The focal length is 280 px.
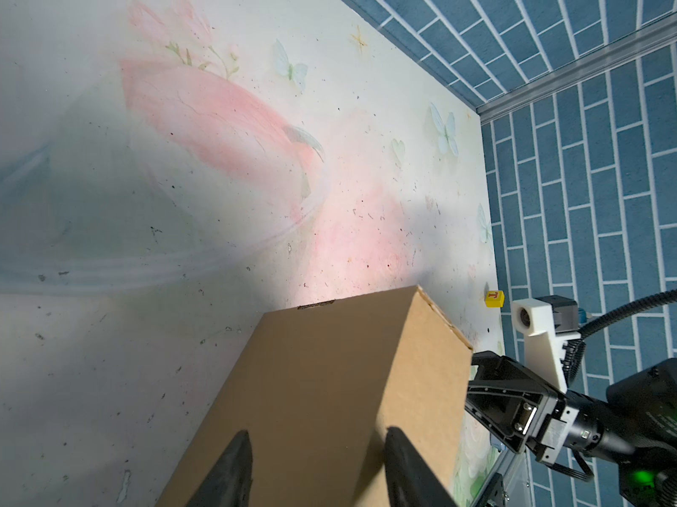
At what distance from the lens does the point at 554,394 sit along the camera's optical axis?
0.275 metres

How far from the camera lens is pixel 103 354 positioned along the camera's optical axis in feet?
0.507

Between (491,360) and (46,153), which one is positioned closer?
(46,153)

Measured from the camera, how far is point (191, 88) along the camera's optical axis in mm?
219

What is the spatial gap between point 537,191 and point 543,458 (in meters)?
0.619

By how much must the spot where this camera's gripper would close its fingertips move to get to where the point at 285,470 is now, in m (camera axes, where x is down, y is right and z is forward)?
(0.021, -0.012, 0.015)

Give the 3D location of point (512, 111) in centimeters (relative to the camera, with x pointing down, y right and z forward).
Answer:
(-32.0, 41.8, 75.9)

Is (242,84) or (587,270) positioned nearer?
(242,84)

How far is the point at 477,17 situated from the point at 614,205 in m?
0.459

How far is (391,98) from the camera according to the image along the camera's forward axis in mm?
438

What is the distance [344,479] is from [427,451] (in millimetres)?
38

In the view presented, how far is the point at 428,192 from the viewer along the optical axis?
496 millimetres

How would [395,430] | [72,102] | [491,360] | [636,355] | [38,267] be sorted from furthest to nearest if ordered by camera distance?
[636,355], [491,360], [72,102], [38,267], [395,430]

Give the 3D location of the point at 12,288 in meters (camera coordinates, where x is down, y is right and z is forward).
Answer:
(0.016, -0.169, 0.133)

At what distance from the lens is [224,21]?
0.249 metres

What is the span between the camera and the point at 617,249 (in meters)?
0.646

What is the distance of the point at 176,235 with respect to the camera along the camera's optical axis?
0.639 ft

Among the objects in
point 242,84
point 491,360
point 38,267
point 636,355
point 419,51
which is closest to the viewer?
point 38,267

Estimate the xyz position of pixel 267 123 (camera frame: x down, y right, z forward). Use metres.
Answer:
(-0.111, -0.068, 0.267)

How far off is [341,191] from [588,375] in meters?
0.733

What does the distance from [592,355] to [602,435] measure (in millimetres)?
476

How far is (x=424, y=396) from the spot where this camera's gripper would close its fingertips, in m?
0.049

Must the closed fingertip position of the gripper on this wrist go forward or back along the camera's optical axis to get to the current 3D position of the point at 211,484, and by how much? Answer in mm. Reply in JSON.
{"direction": "back", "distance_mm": 26}

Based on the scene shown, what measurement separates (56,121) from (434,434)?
248mm

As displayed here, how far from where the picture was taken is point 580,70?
66.8 centimetres

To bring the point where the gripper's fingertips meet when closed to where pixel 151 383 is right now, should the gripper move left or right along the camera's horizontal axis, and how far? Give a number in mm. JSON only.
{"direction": "left", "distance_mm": 113}

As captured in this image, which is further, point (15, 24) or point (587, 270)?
point (587, 270)
